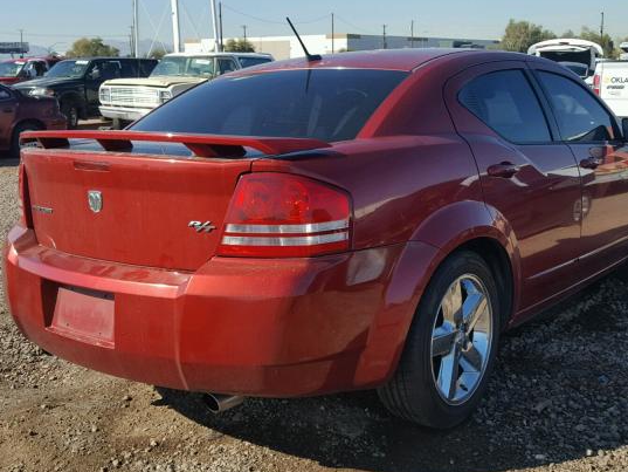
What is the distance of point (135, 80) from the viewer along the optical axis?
547 inches

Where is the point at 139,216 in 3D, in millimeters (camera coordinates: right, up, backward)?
(-656, 75, -2746)

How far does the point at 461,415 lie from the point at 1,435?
2018 mm

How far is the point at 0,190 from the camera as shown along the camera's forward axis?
31.6ft

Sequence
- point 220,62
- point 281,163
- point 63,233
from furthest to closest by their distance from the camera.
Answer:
point 220,62 > point 63,233 > point 281,163

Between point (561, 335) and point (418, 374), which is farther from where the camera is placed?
point (561, 335)

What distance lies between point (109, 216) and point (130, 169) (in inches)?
9.0

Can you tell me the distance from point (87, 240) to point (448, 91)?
1737 mm

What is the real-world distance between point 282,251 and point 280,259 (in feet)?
0.10

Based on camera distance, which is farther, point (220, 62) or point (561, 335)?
point (220, 62)

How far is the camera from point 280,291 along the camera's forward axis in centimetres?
245

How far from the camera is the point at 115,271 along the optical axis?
2.79 metres

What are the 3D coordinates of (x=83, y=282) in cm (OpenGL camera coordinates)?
(-89, -18, -282)

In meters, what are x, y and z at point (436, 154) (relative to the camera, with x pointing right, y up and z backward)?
(0.52, 0.34, -3.01)

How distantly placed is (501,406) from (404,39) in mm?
75012

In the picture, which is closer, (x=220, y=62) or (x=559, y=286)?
(x=559, y=286)

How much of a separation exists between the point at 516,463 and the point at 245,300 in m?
1.36

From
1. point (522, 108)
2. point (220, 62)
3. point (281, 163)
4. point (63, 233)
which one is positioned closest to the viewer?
point (281, 163)

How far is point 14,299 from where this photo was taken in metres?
3.17

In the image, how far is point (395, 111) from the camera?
3.10 metres

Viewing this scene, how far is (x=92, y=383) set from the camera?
3.73m

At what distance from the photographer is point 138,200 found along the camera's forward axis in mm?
2745

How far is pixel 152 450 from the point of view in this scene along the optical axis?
10.1 ft
